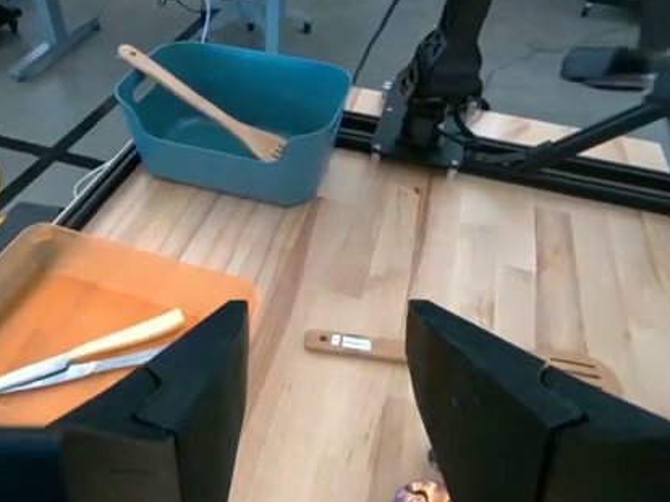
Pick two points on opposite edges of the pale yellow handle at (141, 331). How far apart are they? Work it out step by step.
Actual span ≈ 11.0 cm
Edge pixels: (72, 359), (183, 316)
Span in pixels = √((183 - 72)² + (359 - 316)²) = 119 px
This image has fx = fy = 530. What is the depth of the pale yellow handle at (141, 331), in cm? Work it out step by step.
Distance from the camera = focal length × actual span / span in pixels = 530 × 11.0 / 119 = 49.0 cm
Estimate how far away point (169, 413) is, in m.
0.061
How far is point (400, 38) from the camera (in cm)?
302.8
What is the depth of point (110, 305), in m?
0.549
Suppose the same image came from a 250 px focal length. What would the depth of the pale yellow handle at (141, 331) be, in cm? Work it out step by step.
Distance from the camera = focal length × actual span / span in pixels = 250 × 11.0 / 119 = 23.1 cm
